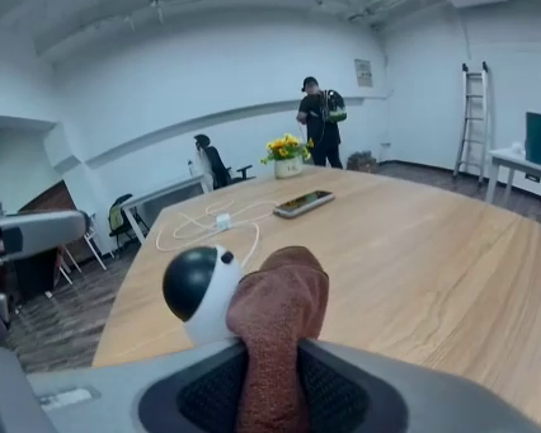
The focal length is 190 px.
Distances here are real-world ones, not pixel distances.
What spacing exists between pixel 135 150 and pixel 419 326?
328.4 centimetres

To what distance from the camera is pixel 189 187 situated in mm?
2894

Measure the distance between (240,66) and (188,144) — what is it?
4.564 feet

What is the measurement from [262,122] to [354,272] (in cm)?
312.3

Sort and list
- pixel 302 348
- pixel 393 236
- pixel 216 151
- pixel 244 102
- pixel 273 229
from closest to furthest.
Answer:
pixel 302 348, pixel 393 236, pixel 273 229, pixel 216 151, pixel 244 102

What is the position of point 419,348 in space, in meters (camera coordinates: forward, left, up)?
(0.117, -0.132, -0.112)

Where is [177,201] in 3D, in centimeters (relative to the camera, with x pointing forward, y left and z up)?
(288.5, 146.9, 26.2)

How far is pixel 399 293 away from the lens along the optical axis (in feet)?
0.59

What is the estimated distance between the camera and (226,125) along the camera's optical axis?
277.3cm

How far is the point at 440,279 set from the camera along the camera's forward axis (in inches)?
6.90

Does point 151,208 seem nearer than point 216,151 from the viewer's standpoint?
No

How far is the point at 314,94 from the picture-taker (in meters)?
2.32

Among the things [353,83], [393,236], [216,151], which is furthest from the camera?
[353,83]

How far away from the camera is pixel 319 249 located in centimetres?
29.5

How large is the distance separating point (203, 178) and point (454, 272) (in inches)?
88.35

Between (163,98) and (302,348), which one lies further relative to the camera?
(163,98)

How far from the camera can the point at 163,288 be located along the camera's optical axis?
5.14 inches

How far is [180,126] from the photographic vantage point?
8.418ft

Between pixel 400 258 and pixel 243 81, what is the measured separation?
3216 mm

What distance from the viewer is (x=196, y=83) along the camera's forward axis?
241.3 cm

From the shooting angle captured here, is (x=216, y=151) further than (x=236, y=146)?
No

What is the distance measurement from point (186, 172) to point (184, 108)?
0.92m

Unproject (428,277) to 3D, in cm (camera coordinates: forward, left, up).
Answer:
(18.5, -19.4, -6.9)
